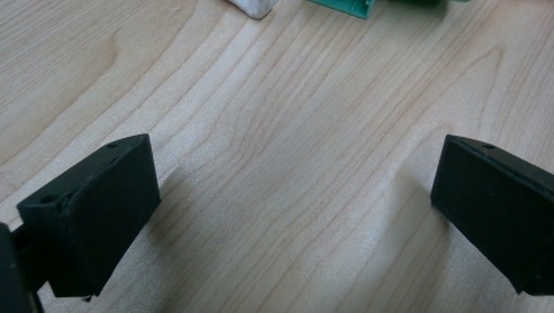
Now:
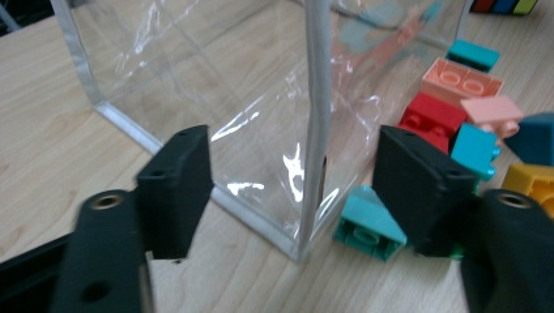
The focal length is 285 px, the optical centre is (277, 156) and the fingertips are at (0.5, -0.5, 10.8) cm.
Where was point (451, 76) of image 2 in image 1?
out of view
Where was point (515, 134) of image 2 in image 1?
out of view
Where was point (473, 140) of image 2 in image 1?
out of view
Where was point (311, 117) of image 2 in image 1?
out of view
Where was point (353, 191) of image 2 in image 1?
out of view
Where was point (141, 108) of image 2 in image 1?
out of view
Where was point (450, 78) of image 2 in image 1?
out of view
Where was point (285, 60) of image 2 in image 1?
out of view
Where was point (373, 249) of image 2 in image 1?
[351, 5]
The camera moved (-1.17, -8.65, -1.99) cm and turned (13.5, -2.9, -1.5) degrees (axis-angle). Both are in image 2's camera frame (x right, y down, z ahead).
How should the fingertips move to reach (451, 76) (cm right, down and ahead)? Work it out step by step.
Match in image 1: out of view, so can't triangulate
Depth ≈ 20.4 cm
Right of the camera ≈ 12.6 cm
Down from the camera ≈ -5.8 cm
From the fingertips = (right, down, depth) − fingertips = (12.6, -5.8, 20.4) − (0.5, -0.5, 10.8) = (12.1, -5.3, 9.6) cm
Is that point where the fingertips would close? no
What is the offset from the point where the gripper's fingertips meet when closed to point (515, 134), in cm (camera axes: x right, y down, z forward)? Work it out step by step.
Match in image 1: out of view, so can't triangulate
Depth ≈ 18.5 cm
Right of the camera ≈ 15.7 cm
Down from the camera ≈ -1.4 cm
From the fingertips = (right, down, depth) − fingertips = (15.7, -1.4, 18.5) − (0.5, -0.5, 10.8) = (15.2, -0.9, 7.7) cm
Is that point where the fingertips would close? no
